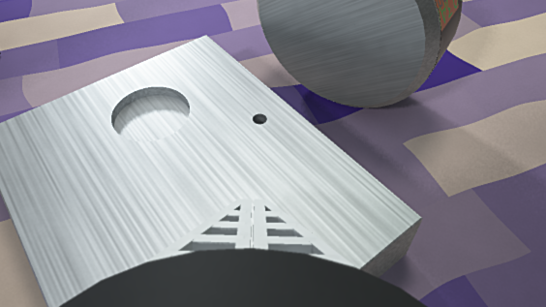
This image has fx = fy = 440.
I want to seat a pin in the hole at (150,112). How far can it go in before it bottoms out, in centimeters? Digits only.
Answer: 0.5
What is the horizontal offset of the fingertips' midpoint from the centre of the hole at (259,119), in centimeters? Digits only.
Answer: 5.3
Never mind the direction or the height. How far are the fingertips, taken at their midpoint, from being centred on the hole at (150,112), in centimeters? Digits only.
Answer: 7.1
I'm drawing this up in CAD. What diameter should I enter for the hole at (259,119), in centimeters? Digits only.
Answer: 0.6
